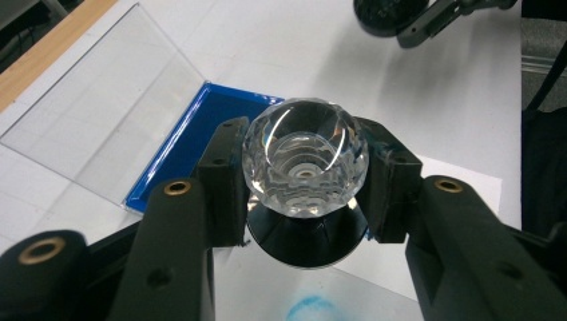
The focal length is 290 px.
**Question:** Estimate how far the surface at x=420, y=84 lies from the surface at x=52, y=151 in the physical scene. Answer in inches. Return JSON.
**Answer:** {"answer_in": 11.8}

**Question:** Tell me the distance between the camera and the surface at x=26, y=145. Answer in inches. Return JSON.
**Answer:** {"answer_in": 7.2}

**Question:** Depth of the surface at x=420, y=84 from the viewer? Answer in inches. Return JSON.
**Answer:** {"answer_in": 10.5}

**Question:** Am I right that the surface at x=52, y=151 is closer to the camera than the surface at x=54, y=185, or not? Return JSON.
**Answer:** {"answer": true}

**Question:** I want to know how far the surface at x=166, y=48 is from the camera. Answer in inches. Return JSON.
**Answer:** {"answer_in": 10.0}

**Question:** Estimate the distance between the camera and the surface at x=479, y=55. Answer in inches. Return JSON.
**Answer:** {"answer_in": 10.8}

